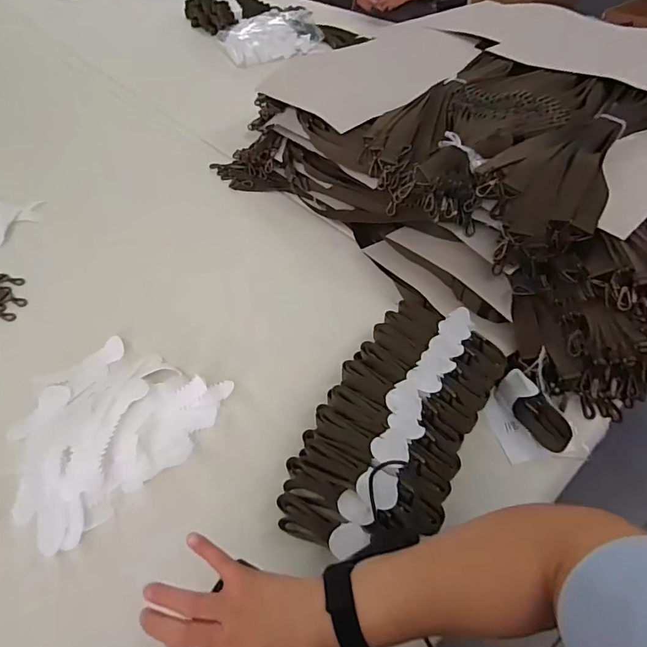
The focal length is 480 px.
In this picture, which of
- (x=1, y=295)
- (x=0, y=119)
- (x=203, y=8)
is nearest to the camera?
(x=1, y=295)

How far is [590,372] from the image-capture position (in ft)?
2.503

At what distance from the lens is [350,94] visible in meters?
1.109

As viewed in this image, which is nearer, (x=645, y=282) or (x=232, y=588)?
(x=232, y=588)

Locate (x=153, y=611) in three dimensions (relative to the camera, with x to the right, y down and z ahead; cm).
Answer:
(-14.1, 23.7, 40.5)

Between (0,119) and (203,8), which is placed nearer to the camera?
(0,119)

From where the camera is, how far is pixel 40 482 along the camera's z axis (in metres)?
0.702

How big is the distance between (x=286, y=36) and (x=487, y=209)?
1532 millimetres

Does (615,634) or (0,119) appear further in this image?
(0,119)

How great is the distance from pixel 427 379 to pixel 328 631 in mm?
382

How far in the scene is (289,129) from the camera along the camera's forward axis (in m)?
1.149

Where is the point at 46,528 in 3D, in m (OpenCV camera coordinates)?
(-0.383, 0.283, 0.661)

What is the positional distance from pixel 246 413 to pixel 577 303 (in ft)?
1.820

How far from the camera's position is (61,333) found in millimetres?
941

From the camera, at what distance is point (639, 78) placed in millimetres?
1271

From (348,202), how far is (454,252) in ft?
0.922

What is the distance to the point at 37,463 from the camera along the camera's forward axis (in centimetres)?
72.0

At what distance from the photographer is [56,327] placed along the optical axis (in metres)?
0.951

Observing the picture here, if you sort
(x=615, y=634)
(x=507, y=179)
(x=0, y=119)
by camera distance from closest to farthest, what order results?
1. (x=615, y=634)
2. (x=507, y=179)
3. (x=0, y=119)

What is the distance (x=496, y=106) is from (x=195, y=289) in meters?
0.721

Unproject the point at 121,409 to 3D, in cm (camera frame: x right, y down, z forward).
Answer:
(-32.3, 13.6, 75.4)

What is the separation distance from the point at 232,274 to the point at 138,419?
0.394 metres

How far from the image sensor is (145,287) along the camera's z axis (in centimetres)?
103.4
